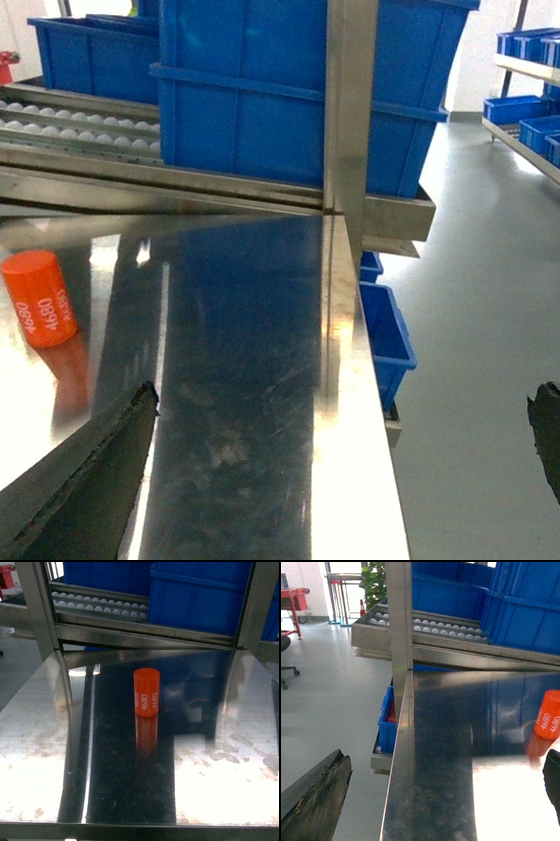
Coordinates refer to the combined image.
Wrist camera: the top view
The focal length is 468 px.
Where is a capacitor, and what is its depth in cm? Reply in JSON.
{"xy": [40, 298], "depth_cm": 42.4}
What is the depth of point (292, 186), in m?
0.790
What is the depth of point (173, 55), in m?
0.733
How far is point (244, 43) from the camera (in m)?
0.720
